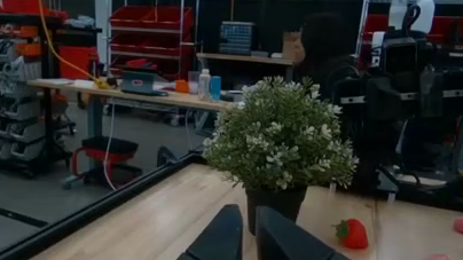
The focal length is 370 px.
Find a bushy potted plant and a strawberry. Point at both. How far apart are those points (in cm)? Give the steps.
Bushy potted plant: pixel (276, 148), depth ~ 48.0 cm
Strawberry: pixel (351, 228), depth ~ 52.7 cm
Difference in the image plane ~ 16.0 cm
Depth difference = 52.7 - 48.0 = 4.7 cm
Total distance = sqrt(difference in the image plane**2 + depth difference**2) = sqrt(16.0**2 + 4.7**2) = 16.7 cm
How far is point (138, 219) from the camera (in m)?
0.564
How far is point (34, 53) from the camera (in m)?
3.010
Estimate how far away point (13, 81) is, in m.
3.066
